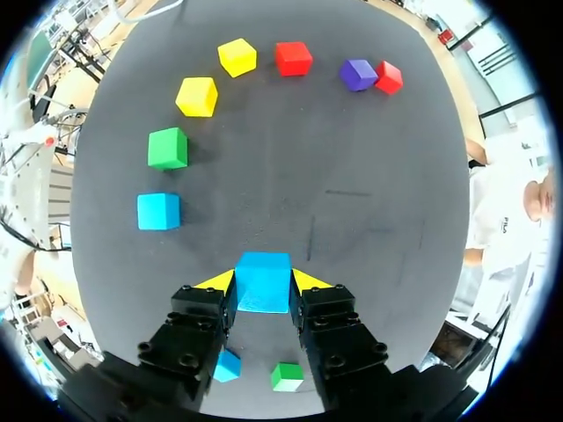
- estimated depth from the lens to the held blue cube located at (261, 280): 90 mm
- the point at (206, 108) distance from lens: 149 mm
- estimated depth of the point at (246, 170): 166 mm
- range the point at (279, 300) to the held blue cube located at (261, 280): 15 mm
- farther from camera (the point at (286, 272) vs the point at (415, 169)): the point at (415, 169)
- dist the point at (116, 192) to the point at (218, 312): 189 mm
